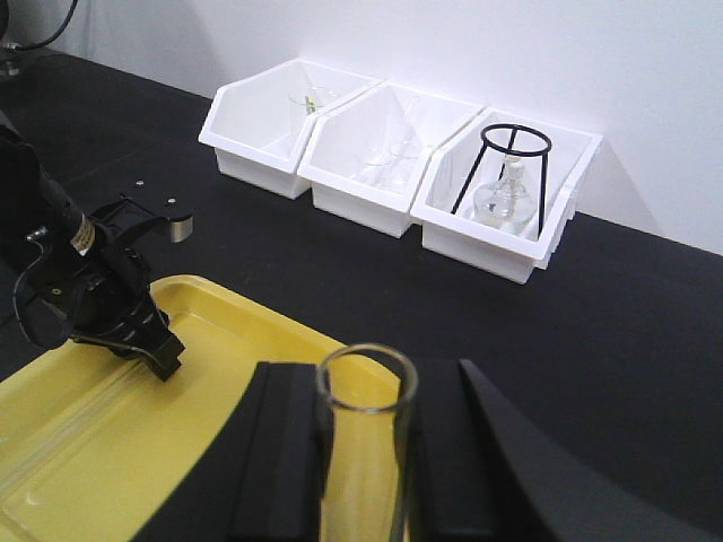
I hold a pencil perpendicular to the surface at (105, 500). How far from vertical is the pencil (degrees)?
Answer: 1 deg
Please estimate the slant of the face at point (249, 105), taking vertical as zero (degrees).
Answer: 4 deg
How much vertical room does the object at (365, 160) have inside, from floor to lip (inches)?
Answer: 4.0 inches
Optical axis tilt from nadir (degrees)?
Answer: 52 deg
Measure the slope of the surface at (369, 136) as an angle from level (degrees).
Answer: 83 deg
